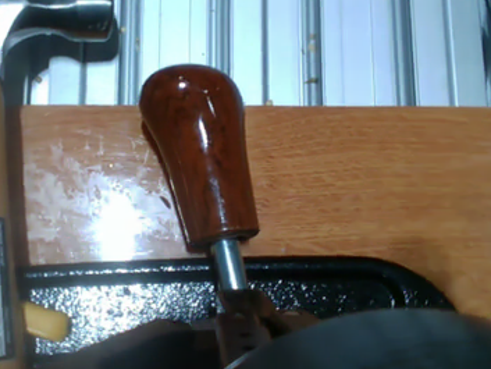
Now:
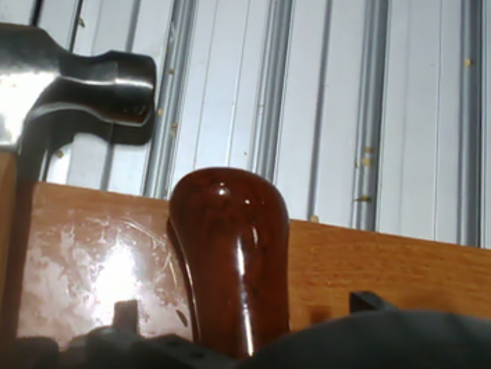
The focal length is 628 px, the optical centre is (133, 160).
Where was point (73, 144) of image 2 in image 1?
[49, 68]
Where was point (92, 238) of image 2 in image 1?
[78, 147]
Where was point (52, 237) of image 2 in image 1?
[43, 151]
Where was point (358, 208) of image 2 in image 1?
[308, 89]
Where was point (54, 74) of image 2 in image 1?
[23, 3]
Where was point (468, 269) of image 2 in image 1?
[406, 125]
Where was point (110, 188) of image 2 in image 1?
[88, 102]
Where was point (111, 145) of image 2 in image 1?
[84, 64]
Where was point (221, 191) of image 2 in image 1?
[181, 84]
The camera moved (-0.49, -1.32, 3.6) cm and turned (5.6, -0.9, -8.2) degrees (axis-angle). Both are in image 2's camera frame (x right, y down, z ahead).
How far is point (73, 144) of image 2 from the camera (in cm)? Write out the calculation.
In image 1: (49, 68)
Lens distortion: small
With the camera's turn undone = (49, 68) rotated by (-5.6, 0.9, 8.2) degrees = (69, 120)
Parallax in y = 120 - 144 = -24 px
Pixels from centre = 120 - 160 = -40 px
Depth = (focal length * move down - pixels from centre * move ahead) / parallax = (628 * (-1.32) - (-40) * 3.6) / (-24) = (-828.96 - (-144)) / (-24) = -684.96 / (-24) = 28.5 cm
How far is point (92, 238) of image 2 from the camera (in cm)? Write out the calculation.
In image 1: (78, 147)
Lens distortion: small
With the camera's turn undone = (78, 147) rotated by (-5.6, 0.9, 8.2) degrees = (86, 201)
Parallax in y = 201 - 238 = -37 px
Pixels from centre = 201 - 160 = 41 px
Depth = (focal length * move down - pixels from centre * move ahead) / parallax = (628 * (-1.32) - 41 * 3.6) / (-37) = (-828.96 - 147.6) / (-37) = -976.56 / (-37) = 26.4 cm
